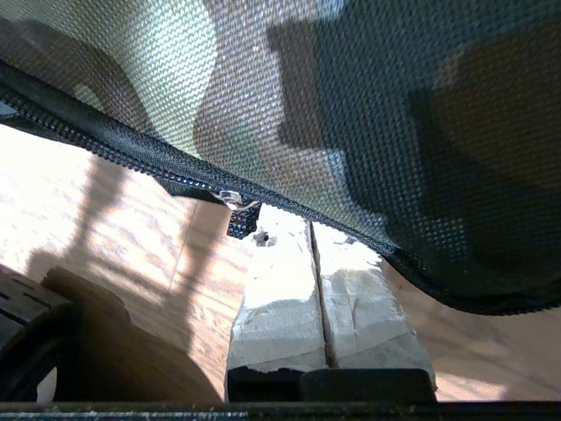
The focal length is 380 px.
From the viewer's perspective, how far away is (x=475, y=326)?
0.885ft

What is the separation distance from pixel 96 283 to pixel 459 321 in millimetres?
303

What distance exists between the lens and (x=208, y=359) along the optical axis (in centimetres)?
34.1

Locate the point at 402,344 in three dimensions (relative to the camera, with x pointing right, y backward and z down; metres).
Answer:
(0.024, -0.074, 0.027)

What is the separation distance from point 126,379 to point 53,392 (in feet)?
0.275

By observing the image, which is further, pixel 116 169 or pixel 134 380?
pixel 134 380

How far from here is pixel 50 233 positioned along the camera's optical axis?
32.0cm

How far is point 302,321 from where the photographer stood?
3.04 inches

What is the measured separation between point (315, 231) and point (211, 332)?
0.846 ft

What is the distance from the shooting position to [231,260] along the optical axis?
29.3 centimetres

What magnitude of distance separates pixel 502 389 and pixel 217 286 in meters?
0.236

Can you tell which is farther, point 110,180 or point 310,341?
point 110,180

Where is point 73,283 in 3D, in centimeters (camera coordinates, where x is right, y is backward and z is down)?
(-19.2, -33.8, 6.7)

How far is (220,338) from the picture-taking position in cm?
32.8

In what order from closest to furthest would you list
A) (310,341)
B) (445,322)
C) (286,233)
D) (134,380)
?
1. (310,341)
2. (286,233)
3. (445,322)
4. (134,380)

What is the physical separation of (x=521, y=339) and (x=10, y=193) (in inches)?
16.60

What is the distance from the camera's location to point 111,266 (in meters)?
0.321

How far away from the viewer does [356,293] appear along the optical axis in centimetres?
8.5

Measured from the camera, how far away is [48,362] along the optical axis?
0.934ft

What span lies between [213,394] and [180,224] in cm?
18.1

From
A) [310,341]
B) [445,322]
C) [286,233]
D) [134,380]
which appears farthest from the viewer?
[134,380]

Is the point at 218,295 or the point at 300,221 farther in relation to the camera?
the point at 218,295

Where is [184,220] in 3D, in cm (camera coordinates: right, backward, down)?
(-7.4, -28.6, 0.7)
